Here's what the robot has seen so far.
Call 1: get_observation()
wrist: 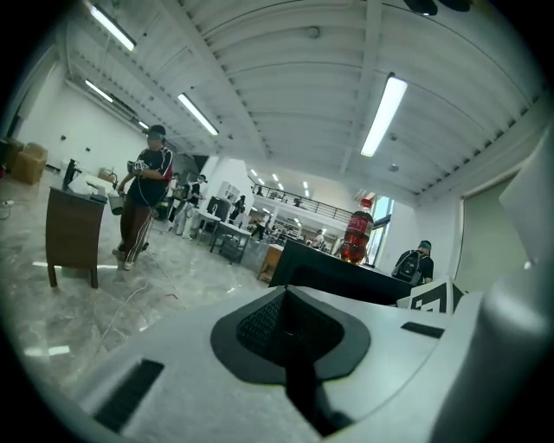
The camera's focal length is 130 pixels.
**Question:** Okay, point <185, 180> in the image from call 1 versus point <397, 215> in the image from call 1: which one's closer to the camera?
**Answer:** point <397, 215> in the image from call 1

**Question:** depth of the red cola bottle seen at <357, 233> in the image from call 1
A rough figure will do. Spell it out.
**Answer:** twenty-seven centimetres

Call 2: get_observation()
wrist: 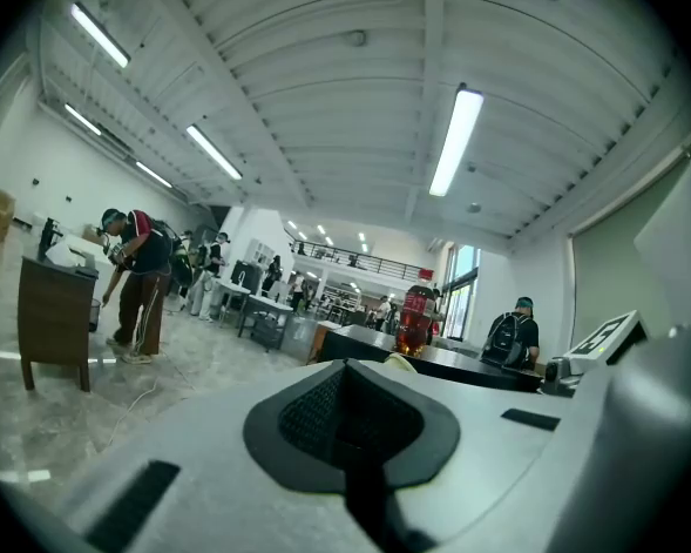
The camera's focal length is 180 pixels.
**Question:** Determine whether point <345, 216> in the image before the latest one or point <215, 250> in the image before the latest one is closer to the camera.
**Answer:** point <215, 250> in the image before the latest one

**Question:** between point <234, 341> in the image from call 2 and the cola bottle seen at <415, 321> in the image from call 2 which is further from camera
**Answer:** point <234, 341> in the image from call 2

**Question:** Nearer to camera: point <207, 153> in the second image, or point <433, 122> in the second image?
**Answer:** point <433, 122> in the second image

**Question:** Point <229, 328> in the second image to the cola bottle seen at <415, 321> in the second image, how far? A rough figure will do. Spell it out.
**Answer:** three hundred forty-five centimetres

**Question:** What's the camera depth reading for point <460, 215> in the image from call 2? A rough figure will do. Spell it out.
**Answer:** two hundred forty-one centimetres

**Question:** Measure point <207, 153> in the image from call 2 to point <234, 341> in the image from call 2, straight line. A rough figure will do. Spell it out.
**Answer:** three hundred twenty-nine centimetres

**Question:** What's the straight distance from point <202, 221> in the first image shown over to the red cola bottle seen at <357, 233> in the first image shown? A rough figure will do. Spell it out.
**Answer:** three hundred sixty-four centimetres

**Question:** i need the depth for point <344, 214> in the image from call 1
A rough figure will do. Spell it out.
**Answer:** four hundred sixty-five centimetres

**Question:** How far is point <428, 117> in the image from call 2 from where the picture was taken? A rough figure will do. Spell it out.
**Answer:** one hundred sixteen centimetres

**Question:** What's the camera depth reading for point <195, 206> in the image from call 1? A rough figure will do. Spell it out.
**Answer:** two hundred ninety-three centimetres

